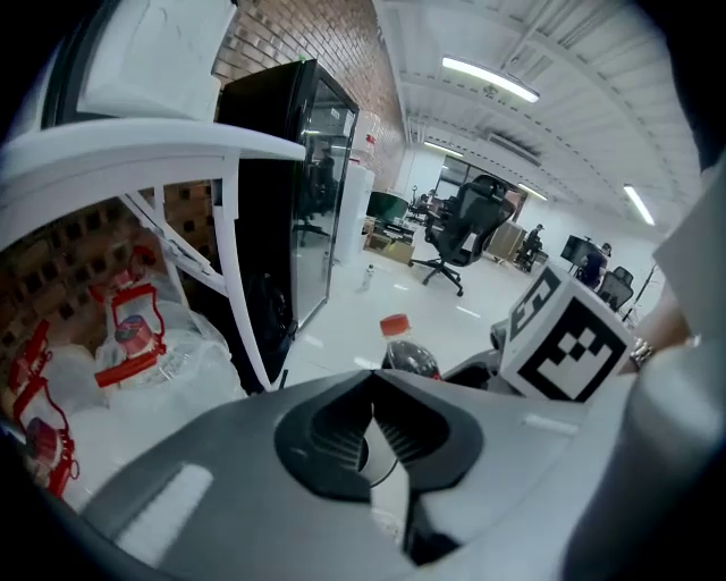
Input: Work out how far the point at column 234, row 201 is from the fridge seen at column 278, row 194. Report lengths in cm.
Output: About 27.5cm.
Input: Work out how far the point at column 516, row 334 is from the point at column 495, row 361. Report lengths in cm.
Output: About 7.2cm.
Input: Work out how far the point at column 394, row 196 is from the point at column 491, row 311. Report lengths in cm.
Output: About 197.4cm.
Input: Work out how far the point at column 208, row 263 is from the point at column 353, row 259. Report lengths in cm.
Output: About 142.4cm.
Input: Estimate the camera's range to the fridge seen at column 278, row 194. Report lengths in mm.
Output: About 429mm.
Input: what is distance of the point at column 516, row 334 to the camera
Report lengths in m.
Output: About 0.090m.
